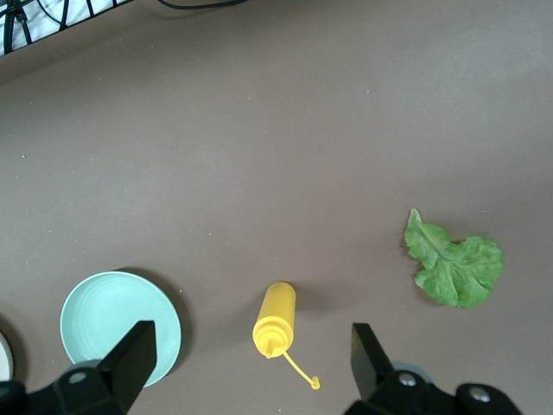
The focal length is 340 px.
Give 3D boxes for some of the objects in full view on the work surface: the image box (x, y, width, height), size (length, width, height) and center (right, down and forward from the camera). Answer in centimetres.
- yellow squeeze bottle: [252, 282, 68, 108]; [9.8, 4.5, 15.4]; [2.3, 15.1, 44.6] cm
- green lettuce leaf: [404, 209, 99, 99]; [15.0, 10.8, 2.2]; [25.2, 8.3, 48.6] cm

